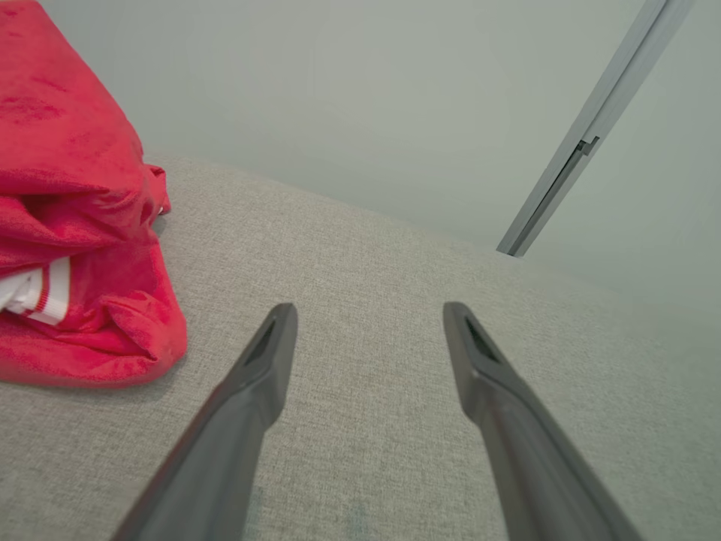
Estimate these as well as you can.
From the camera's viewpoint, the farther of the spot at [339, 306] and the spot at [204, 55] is the spot at [204, 55].
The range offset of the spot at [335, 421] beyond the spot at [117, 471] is 4.2 centimetres.
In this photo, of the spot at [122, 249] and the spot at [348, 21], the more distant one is the spot at [348, 21].
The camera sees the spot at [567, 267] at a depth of 77.4 centimetres.
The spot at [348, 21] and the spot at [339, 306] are 50.4 centimetres apart.
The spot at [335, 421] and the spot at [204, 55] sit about 63.6 centimetres from each other.
